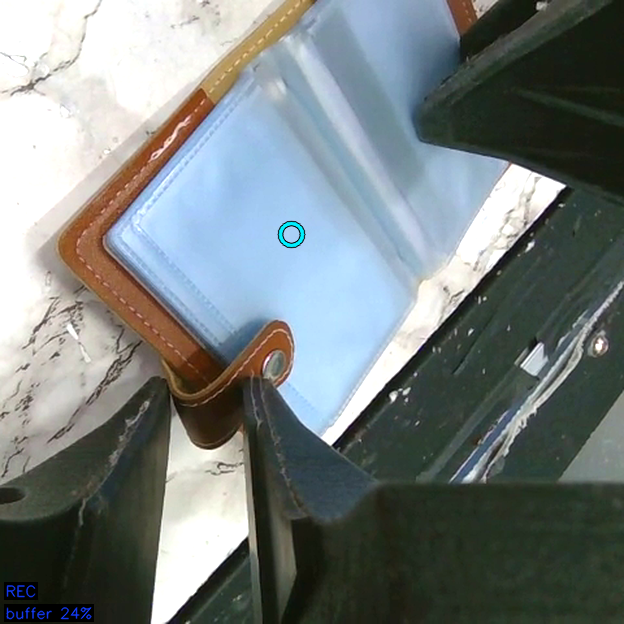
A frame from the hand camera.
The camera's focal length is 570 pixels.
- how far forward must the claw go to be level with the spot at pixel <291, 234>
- ~0.040 metres.
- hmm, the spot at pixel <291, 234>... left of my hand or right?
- Right.
